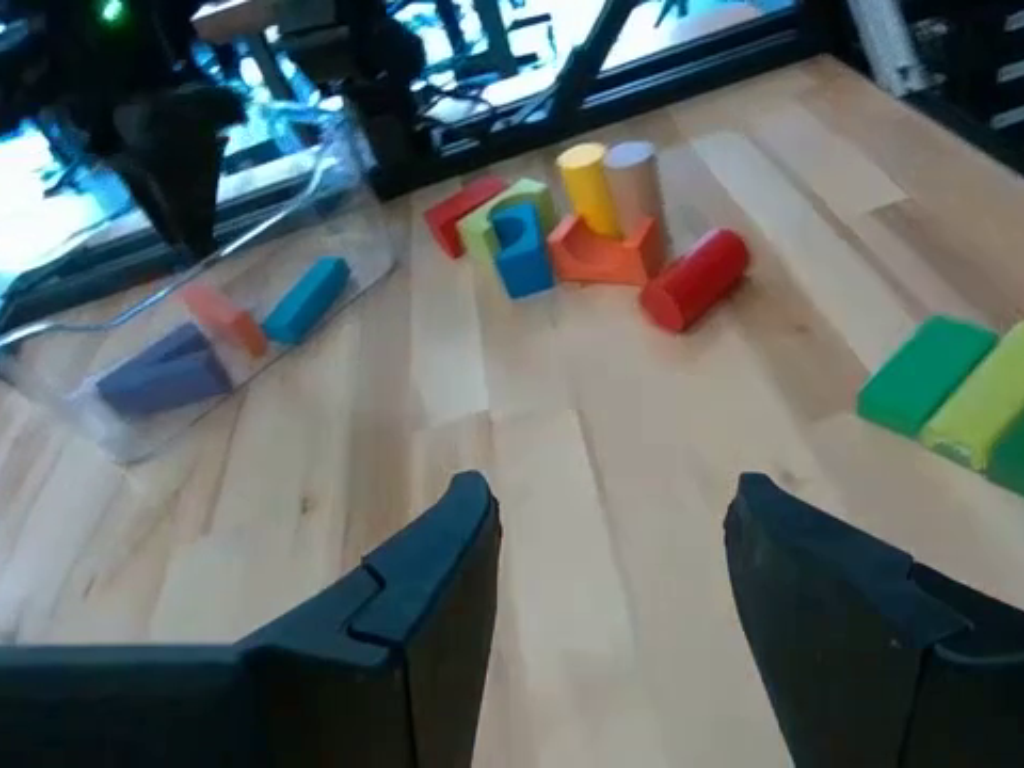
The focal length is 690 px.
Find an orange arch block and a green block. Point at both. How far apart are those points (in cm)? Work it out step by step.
Orange arch block: at (594, 259), depth ≈ 41.5 cm
Green block: at (950, 344), depth ≈ 29.4 cm
Difference across the image ≈ 15.6 cm
Depth difference = 41.5 - 29.4 = 12.1 cm
Straight-line distance = sqrt(difference across the image^2 + depth difference^2) = sqrt(15.6^2 + 12.1^2) = 19.7 cm
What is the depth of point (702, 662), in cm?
24.2
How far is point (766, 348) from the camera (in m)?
0.34
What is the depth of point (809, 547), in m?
0.08
